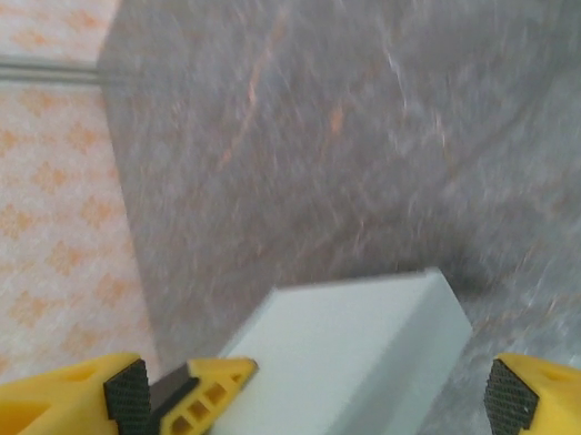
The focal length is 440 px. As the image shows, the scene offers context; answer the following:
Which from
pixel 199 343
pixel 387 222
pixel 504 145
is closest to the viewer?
pixel 504 145

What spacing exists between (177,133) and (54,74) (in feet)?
1.347

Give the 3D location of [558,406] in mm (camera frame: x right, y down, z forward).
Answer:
(42, 30, 65)

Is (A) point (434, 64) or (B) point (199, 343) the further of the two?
(B) point (199, 343)

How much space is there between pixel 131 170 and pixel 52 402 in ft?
2.196

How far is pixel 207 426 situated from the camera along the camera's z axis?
224 mm

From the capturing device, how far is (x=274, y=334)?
0.268 meters

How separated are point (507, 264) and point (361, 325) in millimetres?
82

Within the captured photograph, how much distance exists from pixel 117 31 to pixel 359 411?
67.7 centimetres

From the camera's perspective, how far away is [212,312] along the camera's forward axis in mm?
522

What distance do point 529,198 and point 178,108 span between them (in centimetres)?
42.1

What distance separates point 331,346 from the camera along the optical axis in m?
0.211

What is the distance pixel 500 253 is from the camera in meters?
0.219

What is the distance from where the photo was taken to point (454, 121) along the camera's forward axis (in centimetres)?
23.0

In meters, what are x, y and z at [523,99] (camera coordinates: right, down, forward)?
(0.111, -0.056, 0.199)

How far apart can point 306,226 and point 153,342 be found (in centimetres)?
48.8

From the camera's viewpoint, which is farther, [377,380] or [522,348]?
[522,348]

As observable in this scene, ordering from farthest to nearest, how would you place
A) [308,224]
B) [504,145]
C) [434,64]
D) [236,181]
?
[236,181] → [308,224] → [434,64] → [504,145]

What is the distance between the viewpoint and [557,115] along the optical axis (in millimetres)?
188

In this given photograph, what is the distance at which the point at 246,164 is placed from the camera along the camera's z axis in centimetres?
41.3

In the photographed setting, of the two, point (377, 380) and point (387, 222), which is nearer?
point (377, 380)

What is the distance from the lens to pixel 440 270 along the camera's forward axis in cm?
25.1

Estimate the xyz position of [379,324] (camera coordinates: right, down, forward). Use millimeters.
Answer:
(41, 50, 200)
